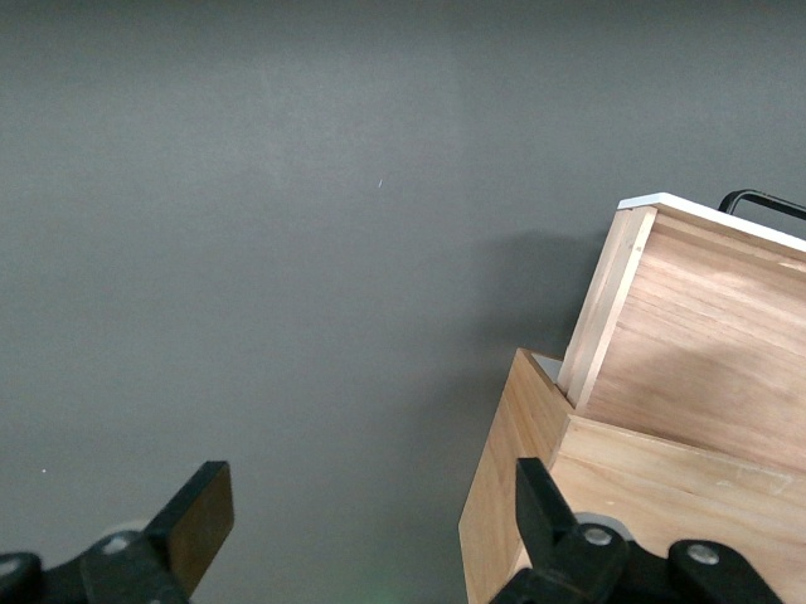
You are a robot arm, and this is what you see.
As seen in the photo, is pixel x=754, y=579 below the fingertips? Yes.
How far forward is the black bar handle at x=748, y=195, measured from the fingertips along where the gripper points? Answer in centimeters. Around 27.1 centimeters to go.
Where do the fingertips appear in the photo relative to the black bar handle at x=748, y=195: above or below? In the photo, the fingertips are below the black bar handle at x=748, y=195.
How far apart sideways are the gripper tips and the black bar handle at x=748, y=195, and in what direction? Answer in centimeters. I'd say 30.8 centimeters right.
